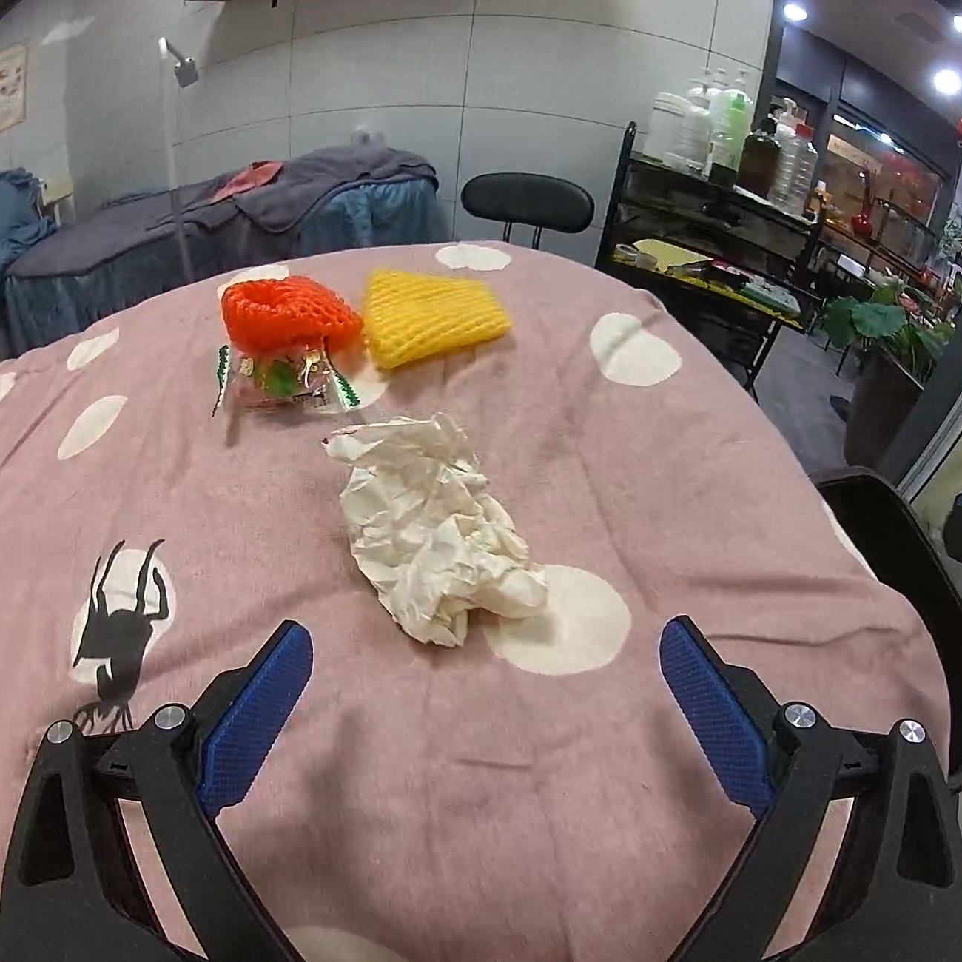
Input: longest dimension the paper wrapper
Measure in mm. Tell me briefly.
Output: I make the paper wrapper about 87mm.
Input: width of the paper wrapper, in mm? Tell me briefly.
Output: roughly 62mm
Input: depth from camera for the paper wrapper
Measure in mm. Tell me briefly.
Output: About 167mm.
